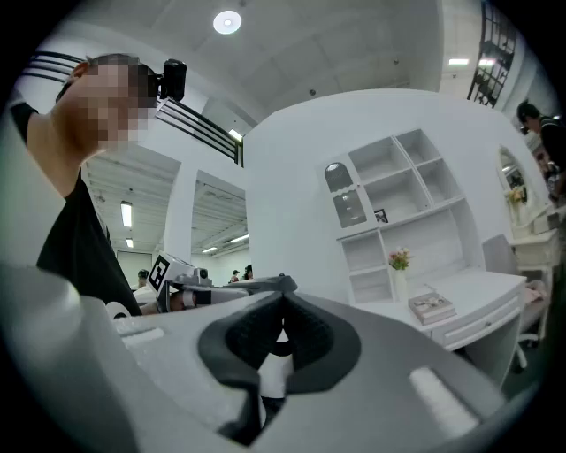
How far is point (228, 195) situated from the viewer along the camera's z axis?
7.709 ft

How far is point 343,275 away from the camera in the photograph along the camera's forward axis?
1.073m

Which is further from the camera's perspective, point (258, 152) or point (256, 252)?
point (258, 152)

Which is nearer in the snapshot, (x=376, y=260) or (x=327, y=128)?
(x=376, y=260)

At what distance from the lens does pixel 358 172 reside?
1.107 m

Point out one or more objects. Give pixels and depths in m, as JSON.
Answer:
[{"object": "small door", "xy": [346, 199], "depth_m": 0.910}]

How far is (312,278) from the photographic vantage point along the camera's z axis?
4.002ft

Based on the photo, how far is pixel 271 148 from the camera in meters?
1.830

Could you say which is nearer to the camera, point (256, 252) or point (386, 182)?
point (386, 182)

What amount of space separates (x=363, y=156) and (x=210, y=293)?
1.337 metres

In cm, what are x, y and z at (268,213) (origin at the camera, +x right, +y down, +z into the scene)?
(-19.3, -14.9, 164.5)

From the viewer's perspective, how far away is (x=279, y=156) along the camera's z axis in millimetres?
1702

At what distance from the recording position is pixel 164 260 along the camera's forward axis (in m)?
0.171

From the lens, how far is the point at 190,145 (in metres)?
1.318

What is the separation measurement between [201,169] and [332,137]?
5.252 ft

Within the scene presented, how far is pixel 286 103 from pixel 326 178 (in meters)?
4.153

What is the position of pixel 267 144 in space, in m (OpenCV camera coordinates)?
(-0.258, -1.273, 1.900)

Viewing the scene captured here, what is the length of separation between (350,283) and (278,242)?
34.65 inches
